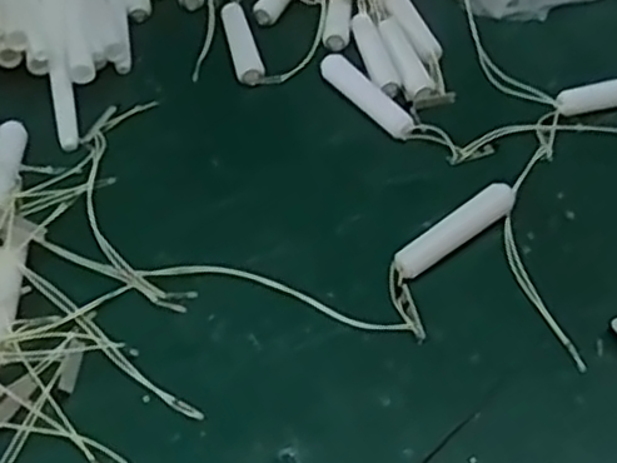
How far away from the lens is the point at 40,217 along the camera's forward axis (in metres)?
0.492

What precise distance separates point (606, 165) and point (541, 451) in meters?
0.223

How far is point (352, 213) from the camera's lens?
0.523 m

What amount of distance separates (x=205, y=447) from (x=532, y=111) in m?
0.327

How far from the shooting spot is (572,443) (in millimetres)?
409

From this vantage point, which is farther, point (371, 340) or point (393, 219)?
point (393, 219)

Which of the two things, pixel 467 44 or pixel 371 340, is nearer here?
pixel 371 340

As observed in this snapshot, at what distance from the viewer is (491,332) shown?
0.459m

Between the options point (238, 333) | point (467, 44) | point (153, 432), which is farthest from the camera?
point (467, 44)

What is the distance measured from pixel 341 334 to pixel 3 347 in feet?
0.589

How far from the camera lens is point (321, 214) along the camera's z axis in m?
0.525

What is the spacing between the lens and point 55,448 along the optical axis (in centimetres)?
41.3

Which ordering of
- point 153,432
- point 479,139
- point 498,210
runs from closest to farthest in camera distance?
point 153,432
point 498,210
point 479,139

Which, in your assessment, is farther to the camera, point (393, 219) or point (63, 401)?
point (393, 219)

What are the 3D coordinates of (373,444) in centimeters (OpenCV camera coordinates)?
(3.3, 10.7, 41.4)

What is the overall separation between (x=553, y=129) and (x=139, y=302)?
300 mm

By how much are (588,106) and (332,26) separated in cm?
20.3

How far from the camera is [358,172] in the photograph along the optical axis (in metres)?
0.549

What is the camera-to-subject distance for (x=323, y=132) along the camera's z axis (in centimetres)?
57.8

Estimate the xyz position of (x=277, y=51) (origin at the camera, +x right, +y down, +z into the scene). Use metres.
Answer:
(-0.024, -0.137, 0.636)

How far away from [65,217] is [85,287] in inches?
2.11

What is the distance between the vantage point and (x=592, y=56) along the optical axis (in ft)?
2.065

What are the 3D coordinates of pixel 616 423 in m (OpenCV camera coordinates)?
(0.155, 0.097, 0.414)
